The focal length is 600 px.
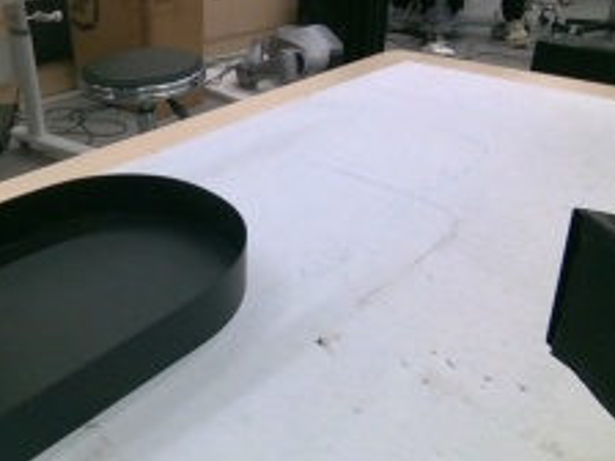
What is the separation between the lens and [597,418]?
0.891 feet

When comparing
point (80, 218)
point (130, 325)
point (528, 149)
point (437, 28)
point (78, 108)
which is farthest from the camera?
point (437, 28)

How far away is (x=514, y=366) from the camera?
0.294m

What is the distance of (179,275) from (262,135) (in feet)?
0.745

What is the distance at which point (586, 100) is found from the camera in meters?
0.643

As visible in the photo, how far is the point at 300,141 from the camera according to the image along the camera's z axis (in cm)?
51.9

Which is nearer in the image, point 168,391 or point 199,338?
point 168,391

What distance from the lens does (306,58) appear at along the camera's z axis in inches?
98.41

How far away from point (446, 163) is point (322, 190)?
112 mm

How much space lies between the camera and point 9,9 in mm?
1709

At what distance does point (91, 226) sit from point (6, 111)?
85.37 inches

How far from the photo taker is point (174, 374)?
0.271 metres

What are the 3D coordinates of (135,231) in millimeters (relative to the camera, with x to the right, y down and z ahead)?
(-110, 1, 369)

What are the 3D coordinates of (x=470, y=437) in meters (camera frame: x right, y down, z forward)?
(0.063, 0.082, 0.256)

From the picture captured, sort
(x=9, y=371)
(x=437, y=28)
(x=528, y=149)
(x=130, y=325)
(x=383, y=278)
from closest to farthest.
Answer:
1. (x=9, y=371)
2. (x=130, y=325)
3. (x=383, y=278)
4. (x=528, y=149)
5. (x=437, y=28)

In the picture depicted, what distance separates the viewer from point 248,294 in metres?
0.326

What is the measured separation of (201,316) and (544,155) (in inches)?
13.72

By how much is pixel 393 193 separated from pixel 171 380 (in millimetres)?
234

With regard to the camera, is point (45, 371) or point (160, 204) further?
point (160, 204)

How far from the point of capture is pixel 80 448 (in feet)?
0.757

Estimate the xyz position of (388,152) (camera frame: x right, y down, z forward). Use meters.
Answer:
(0.064, -0.065, 0.506)

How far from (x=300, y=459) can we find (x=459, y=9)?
4.340m

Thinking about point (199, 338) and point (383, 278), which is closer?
point (199, 338)
